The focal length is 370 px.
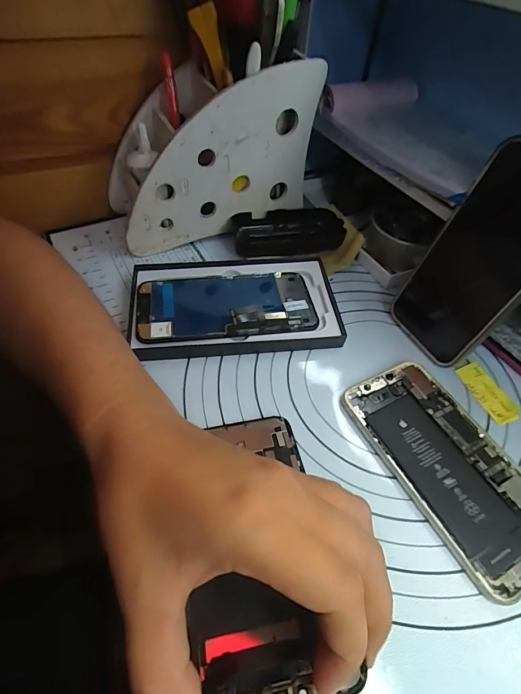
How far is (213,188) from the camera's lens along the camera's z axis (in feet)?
1.121

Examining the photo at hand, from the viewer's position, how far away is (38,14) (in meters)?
0.251

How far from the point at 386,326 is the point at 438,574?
0.186 meters

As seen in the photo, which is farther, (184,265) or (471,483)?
(184,265)

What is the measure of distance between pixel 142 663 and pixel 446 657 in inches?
5.92

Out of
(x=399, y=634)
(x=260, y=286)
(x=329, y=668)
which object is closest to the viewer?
(x=329, y=668)

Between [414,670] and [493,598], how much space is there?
5.8 centimetres

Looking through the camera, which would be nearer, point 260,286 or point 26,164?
point 26,164

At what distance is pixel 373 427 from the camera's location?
0.840 ft

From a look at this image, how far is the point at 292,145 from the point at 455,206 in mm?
157

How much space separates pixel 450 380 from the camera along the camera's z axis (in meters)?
0.287

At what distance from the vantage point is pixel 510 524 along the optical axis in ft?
0.721

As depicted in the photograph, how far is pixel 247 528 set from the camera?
13.7 cm

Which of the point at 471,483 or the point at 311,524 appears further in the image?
the point at 471,483

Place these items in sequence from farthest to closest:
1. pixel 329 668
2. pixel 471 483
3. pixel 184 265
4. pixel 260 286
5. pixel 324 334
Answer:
pixel 260 286 → pixel 184 265 → pixel 324 334 → pixel 471 483 → pixel 329 668

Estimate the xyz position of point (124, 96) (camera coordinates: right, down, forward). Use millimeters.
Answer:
(-120, -220, 332)

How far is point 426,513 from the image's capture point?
0.737ft

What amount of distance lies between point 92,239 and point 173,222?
0.291 ft

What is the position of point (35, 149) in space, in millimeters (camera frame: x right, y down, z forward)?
(-193, -169, 322)

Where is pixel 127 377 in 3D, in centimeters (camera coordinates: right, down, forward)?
(-7.5, 1.7, 21.0)

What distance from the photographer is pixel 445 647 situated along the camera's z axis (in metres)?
0.186

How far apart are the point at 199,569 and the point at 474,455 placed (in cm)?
19.6

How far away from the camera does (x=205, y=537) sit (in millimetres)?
140
